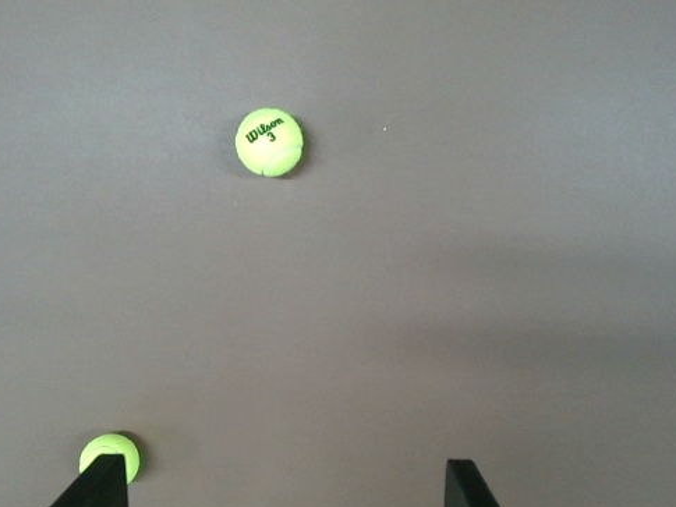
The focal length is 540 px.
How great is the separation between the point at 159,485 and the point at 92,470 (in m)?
0.597

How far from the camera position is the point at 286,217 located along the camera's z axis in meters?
0.611

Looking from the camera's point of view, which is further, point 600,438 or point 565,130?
point 600,438

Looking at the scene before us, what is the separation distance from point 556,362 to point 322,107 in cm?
39.6

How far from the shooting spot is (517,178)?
1.979ft

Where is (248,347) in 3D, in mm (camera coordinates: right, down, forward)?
(-106, 112, 632)

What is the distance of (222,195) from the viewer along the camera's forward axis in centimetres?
60.9

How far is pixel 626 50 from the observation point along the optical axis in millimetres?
584

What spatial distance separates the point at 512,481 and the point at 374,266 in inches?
12.50

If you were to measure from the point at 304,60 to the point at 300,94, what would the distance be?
35 millimetres

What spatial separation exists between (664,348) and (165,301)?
0.583 meters

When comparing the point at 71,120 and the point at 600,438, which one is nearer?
the point at 71,120

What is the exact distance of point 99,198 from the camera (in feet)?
2.002

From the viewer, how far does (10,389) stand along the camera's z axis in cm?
64.3

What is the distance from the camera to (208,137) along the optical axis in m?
0.600

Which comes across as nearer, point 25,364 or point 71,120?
point 71,120

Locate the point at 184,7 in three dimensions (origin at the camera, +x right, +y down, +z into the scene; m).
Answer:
(-0.163, -0.261, 0.581)

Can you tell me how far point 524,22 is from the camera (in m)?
0.581

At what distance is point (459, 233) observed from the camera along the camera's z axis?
0.612 metres

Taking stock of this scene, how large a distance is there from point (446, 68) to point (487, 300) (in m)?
0.258

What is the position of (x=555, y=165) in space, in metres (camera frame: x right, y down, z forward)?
(0.236, -0.096, 0.601)
